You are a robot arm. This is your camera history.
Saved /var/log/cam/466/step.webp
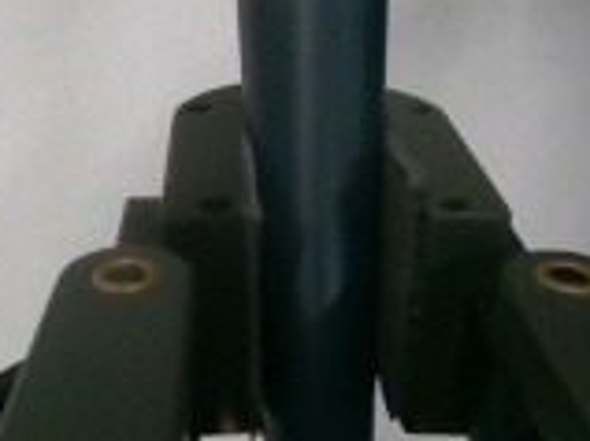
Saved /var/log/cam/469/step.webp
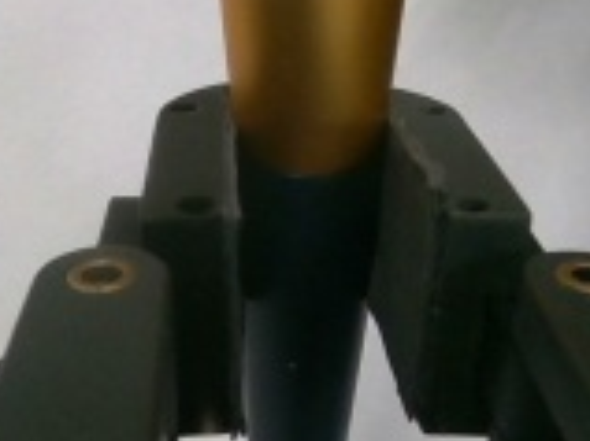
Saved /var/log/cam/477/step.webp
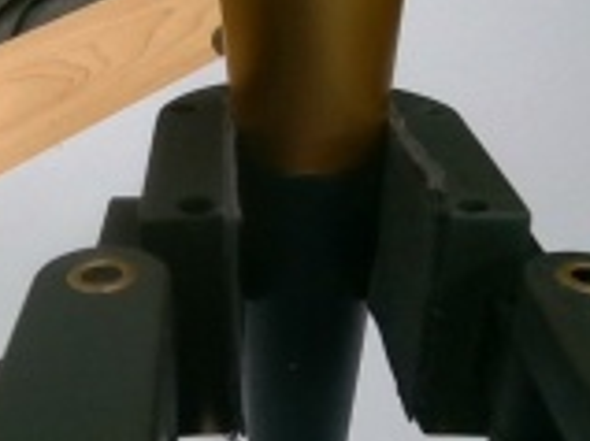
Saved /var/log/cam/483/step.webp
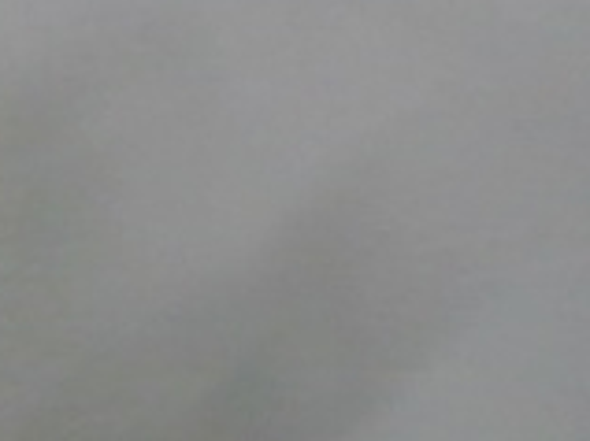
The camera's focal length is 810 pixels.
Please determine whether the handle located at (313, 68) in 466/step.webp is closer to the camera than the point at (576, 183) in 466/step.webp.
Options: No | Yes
Yes
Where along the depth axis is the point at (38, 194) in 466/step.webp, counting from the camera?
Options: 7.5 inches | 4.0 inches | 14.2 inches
7.5 inches
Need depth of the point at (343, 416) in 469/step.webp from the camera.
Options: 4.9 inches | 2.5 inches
4.9 inches
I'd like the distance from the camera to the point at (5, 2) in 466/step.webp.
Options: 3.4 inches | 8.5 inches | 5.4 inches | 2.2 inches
8.5 inches
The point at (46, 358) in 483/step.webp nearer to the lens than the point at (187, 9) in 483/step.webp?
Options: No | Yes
Yes
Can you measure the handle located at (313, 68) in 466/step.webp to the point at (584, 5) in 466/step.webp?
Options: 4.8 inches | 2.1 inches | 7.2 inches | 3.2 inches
7.2 inches
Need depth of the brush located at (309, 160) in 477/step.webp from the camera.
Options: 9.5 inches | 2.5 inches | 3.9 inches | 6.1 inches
3.9 inches
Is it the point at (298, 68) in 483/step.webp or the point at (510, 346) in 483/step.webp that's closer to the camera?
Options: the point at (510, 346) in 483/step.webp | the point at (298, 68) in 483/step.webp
the point at (510, 346) in 483/step.webp
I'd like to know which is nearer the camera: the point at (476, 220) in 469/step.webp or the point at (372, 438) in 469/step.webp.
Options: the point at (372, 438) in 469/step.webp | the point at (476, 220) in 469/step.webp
the point at (476, 220) in 469/step.webp
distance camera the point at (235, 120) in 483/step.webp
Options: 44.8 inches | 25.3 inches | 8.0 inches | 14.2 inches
8.0 inches
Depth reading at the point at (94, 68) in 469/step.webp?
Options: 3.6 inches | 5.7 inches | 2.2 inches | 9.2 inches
9.2 inches
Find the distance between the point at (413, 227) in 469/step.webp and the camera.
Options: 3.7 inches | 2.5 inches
3.7 inches
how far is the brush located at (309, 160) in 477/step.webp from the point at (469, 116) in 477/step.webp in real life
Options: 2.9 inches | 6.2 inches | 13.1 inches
13.1 inches
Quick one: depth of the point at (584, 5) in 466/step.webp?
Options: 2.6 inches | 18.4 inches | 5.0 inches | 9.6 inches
9.6 inches
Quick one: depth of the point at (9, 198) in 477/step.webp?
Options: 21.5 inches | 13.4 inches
13.4 inches
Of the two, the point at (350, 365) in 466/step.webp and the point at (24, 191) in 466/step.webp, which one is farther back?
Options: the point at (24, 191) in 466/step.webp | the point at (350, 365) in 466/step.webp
the point at (24, 191) in 466/step.webp
